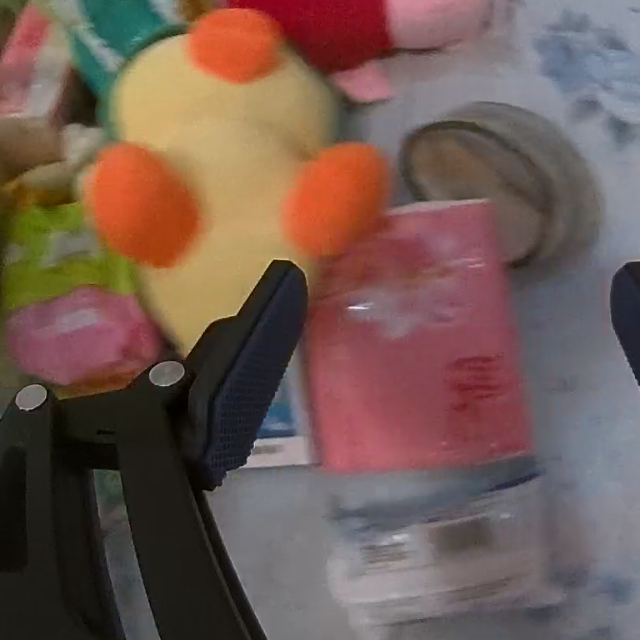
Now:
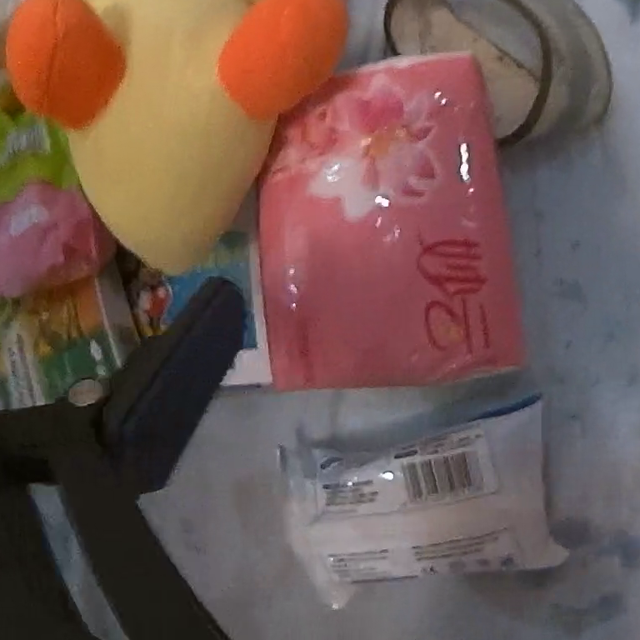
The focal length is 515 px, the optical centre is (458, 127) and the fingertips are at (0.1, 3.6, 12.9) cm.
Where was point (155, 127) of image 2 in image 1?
[230, 269]
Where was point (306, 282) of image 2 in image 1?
[348, 388]
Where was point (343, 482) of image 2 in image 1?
[379, 544]
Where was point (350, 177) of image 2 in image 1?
[388, 305]
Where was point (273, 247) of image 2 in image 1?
[319, 357]
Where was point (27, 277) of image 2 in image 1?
[77, 369]
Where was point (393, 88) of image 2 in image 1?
[423, 231]
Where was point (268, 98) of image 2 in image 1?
[327, 251]
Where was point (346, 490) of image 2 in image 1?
[381, 550]
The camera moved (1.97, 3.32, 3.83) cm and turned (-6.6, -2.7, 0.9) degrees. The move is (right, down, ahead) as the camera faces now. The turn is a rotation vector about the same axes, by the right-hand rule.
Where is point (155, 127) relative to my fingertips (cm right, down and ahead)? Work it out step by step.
Same point in image 1: (230, 269)
Lens distortion: too large to triangulate
Estimated depth ≈ 14.7 cm
Right of the camera ≈ -9.9 cm
Down from the camera ≈ 0.0 cm
From the fingertips = (right, down, depth) - fingertips = (-9.9, 0.0, 14.7) - (0.1, 3.6, 12.9) = (-10.0, -3.6, 1.8) cm
Between the fingers? no
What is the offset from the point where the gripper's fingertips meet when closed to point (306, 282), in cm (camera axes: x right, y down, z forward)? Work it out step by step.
Same point in image 1: (348, 388)
Lens distortion: noticeable, but triangulation still works here
Without the rotation = (348, 388) rotated by (6.6, 2.7, -0.9) degrees = (381, 317)
Shift in x = 381 - 306 = 75 px
Pixels from centre = 381 - 458 = -77 px
Depth = (focal length × move right - pixels from centre × move ahead) / shift = (515 × 1.97 - (-77) × 3.83) / 75 = (1014.55 - (-294.91)) / 75 = 1309.46 / 75 = 17.5 cm
Right of the camera ≈ -5.6 cm
Down from the camera ≈ 5.7 cm
From the fingertips = (right, down, depth) - fingertips = (-5.6, 5.7, 17.5) - (0.1, 3.6, 12.9) = (-5.7, 2.1, 4.6) cm
Between the fingers? no
